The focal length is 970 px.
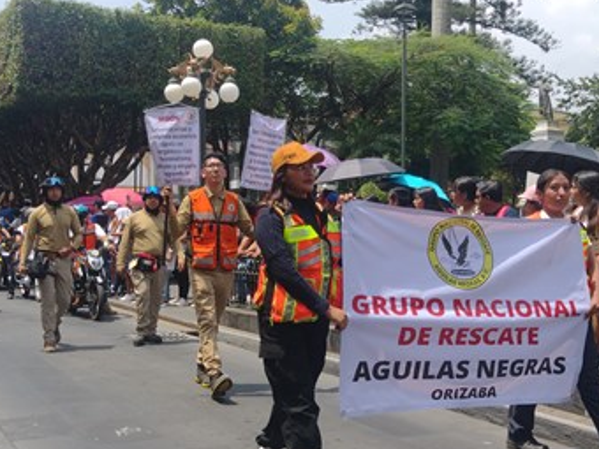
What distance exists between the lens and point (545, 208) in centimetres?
615

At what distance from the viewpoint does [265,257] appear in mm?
4680

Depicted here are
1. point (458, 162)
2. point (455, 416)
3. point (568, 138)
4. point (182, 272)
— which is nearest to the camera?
point (455, 416)

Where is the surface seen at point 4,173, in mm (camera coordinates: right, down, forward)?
(-11579, -2004, 38267)

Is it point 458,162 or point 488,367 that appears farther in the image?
point 458,162

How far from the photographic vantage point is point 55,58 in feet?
93.5

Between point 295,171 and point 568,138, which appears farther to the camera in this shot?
point 568,138

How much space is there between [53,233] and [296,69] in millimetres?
23823

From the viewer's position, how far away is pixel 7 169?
37328 mm

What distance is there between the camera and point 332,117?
1363 inches

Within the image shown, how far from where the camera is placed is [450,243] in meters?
5.24

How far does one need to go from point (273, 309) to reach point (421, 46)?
29.5 meters

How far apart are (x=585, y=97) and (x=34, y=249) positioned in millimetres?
34227

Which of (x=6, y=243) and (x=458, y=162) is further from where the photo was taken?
(x=458, y=162)

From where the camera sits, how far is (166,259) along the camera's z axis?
35.3 feet

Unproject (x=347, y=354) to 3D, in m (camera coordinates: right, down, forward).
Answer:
(0.24, 0.64, 4.76)

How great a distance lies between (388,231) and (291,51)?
95.3ft

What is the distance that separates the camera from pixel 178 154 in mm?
12047

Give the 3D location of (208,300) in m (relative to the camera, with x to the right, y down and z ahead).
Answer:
(-0.74, 0.62, 7.95)

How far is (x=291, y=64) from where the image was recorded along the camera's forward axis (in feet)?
110

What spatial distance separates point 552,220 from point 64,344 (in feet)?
22.1

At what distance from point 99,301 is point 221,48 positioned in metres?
18.1

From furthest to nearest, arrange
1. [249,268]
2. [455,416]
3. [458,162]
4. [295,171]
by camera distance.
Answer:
[458,162] → [249,268] → [455,416] → [295,171]
